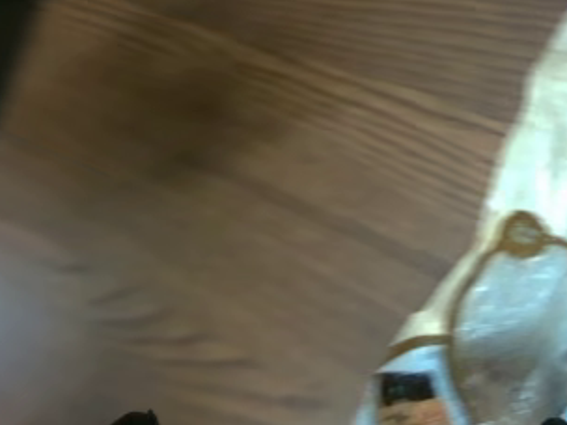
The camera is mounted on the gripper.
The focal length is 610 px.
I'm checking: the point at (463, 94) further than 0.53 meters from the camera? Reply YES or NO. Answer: NO
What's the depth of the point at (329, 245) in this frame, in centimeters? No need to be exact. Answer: ~32 centimeters
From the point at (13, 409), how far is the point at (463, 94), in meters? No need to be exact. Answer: ~0.35 meters
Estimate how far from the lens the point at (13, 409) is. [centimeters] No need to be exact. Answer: ~42 centimeters
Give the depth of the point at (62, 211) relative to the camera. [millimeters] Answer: ~415 millimeters
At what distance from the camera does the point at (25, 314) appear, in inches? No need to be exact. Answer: ~17 inches
